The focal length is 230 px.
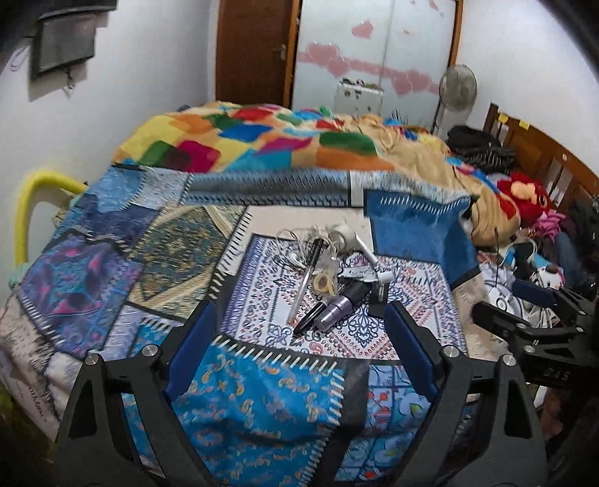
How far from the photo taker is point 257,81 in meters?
2.118

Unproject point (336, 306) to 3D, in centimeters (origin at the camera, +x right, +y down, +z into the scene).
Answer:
(4.1, 7.2, 24.8)

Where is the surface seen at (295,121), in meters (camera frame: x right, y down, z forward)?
(-0.015, -0.481, 0.831)

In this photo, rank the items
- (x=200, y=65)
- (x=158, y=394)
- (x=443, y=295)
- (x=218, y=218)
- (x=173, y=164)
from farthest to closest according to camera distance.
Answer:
(x=200, y=65), (x=173, y=164), (x=218, y=218), (x=443, y=295), (x=158, y=394)

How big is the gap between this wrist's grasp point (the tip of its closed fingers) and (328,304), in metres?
0.135

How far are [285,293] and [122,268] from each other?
0.259 m

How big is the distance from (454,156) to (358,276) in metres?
0.957

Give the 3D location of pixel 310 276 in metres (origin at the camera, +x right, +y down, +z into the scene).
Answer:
(0.014, 0.044, 0.298)

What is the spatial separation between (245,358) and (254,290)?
0.089 meters

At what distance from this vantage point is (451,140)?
106.9 centimetres

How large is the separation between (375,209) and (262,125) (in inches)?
19.08

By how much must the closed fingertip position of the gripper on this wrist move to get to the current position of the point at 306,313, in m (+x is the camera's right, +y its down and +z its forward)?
(0.008, 0.048, 0.130)

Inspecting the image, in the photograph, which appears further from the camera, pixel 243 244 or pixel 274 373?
pixel 243 244

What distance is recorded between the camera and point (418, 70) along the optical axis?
148.0 cm

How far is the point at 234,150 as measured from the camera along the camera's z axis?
0.562 meters

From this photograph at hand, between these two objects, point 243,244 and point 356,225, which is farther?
point 356,225

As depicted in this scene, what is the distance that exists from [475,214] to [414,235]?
267 millimetres

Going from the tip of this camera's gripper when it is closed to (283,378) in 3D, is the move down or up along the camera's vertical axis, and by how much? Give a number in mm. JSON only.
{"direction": "down", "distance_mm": 103}

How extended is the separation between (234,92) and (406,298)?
280.2 cm

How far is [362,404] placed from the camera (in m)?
0.186

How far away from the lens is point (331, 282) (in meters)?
0.265

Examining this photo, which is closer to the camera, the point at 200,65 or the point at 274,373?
the point at 274,373

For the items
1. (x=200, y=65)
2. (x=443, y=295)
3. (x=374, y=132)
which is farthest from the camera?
(x=200, y=65)

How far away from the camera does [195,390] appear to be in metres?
0.179

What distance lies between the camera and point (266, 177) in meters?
0.467

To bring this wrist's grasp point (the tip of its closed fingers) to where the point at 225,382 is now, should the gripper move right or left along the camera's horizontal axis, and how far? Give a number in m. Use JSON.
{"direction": "left", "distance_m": 0.074}

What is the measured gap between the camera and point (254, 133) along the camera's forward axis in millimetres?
637
